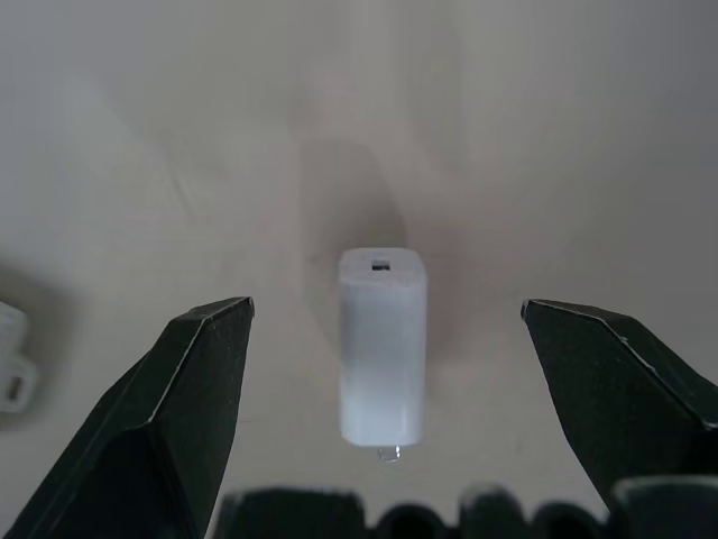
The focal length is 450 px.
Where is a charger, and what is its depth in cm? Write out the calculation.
Position in the image: (384, 348)
Edges: (341, 350), (425, 350)
Apparent size = 425 - 341 = 84 px
Real size ≈ 2.2 cm
Depth = focal length · real size / apparent size = 450 · 2.2 / 84 = 11.8 cm
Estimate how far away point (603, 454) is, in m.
0.07
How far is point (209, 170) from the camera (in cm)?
14.0
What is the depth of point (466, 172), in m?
0.14
